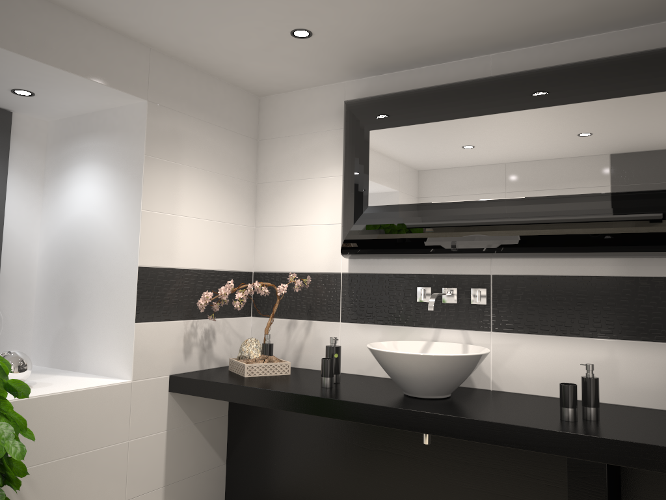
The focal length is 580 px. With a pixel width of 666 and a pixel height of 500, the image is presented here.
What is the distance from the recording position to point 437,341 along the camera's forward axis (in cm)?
295

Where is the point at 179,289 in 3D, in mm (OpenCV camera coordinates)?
(-822, 312, 3082)

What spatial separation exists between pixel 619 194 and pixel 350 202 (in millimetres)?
1266

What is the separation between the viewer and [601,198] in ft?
7.81

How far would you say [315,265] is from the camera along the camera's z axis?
3383 mm

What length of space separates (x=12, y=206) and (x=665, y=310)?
3.30m

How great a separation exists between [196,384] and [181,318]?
379 millimetres

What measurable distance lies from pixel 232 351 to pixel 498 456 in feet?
5.30

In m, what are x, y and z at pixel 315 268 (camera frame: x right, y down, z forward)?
(-0.10, 0.22, 3.38)

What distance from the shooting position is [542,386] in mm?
2673

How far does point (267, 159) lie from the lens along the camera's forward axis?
11.9ft

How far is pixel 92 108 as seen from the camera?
10.1 ft

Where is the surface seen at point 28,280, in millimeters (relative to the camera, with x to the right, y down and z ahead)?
(-1714, 281, 3249)

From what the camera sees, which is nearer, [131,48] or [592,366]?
[592,366]

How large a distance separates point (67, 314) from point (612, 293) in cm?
274

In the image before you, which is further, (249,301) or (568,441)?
(249,301)

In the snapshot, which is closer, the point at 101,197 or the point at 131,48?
the point at 131,48

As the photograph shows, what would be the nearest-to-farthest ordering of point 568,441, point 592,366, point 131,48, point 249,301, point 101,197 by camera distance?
point 568,441 → point 592,366 → point 131,48 → point 101,197 → point 249,301

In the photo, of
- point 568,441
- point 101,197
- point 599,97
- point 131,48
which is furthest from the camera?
point 101,197

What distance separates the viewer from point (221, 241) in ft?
11.1

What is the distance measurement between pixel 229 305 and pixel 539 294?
5.71 ft

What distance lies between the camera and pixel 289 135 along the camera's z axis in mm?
3570

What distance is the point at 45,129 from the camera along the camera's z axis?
3.36 m
